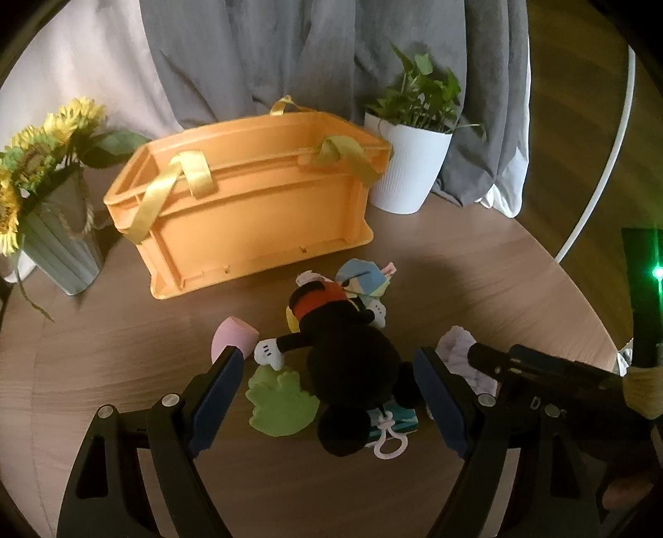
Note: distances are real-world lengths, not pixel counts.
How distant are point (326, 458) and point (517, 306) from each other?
1.037ft

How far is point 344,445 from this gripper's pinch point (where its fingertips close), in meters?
0.071

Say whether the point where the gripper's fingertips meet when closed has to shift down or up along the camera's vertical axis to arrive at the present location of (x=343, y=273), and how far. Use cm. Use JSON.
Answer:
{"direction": "up", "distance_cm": 4.3}

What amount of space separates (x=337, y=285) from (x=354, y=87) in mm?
440

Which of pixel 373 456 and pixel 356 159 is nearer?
pixel 373 456

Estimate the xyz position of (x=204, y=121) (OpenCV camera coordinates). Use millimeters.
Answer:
(-219, -281, 345)

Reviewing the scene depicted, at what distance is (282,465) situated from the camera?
0.534 ft

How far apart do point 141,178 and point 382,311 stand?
0.990 feet

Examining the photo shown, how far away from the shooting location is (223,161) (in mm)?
324

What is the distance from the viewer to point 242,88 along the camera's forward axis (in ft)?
0.975

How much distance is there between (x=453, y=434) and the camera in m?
0.066

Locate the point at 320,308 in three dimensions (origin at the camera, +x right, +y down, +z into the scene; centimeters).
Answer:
(-0.6, 1.9, 18.0)

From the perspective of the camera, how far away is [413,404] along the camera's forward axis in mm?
164

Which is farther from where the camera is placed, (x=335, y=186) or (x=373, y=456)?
(x=335, y=186)

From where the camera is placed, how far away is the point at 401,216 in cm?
39.8

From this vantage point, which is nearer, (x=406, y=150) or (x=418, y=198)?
(x=406, y=150)

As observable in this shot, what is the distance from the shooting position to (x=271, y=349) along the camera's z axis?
180mm

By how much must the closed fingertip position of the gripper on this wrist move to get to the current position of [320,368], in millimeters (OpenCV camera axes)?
(-5, 21, 26)

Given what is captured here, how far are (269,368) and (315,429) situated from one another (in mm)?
65

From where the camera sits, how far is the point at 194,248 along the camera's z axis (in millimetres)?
238

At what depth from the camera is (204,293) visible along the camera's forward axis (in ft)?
0.886

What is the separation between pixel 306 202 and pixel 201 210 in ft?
0.356

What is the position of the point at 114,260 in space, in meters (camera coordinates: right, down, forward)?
(-0.336, -0.032, 0.293)

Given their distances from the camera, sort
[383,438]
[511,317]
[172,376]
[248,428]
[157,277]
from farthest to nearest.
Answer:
[511,317], [157,277], [172,376], [248,428], [383,438]

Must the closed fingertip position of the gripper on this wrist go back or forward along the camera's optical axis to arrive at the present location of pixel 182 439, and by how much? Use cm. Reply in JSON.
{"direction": "back", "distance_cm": 7.5}

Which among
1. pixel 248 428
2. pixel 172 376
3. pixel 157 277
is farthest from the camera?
pixel 157 277

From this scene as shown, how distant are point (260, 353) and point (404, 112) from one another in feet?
1.059
